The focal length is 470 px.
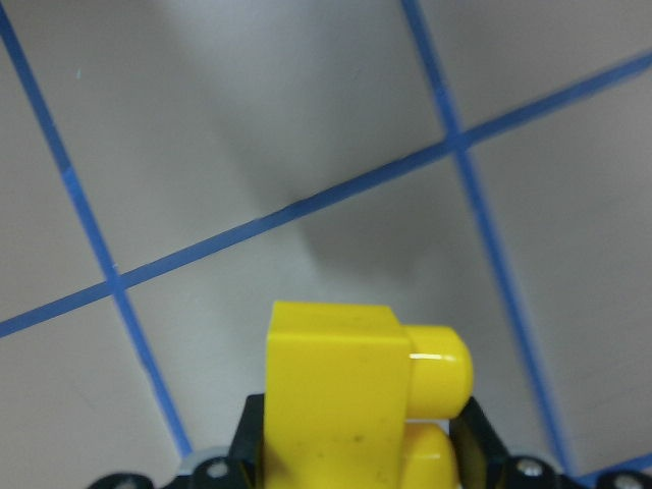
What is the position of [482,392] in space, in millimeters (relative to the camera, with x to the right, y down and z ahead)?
(110, 105, 338)

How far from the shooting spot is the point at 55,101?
1.062 feet

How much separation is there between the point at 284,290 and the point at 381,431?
0.209m

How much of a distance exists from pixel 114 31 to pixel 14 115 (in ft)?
0.300

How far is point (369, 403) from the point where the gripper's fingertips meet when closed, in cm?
4.3

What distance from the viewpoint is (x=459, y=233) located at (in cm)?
32.4

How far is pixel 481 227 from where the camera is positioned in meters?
0.322

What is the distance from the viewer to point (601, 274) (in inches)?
12.74

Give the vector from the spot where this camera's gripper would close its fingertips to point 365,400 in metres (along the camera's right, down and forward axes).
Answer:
(-0.003, -0.018, -0.040)

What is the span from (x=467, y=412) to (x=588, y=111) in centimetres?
26.0

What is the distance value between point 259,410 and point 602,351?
29.0cm

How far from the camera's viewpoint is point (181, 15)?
0.315m

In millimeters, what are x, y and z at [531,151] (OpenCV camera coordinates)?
(135, -63, 315)

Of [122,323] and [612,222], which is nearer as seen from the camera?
[612,222]

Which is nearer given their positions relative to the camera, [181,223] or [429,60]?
[429,60]

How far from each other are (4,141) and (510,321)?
0.375 m

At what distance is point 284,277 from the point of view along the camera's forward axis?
33.4 cm

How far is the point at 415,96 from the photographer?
0.314 meters

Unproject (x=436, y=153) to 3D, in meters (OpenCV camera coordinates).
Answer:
(0.072, -0.063, 0.318)

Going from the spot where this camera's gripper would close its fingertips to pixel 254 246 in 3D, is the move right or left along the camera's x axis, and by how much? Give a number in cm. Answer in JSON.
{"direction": "left", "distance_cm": 6.5}

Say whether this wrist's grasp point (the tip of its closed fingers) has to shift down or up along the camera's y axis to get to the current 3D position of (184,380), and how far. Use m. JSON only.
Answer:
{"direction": "down", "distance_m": 0.041}

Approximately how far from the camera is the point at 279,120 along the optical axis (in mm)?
321

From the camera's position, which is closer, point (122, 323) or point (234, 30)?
point (234, 30)

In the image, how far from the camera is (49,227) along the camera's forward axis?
335mm

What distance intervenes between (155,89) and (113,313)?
0.161 metres
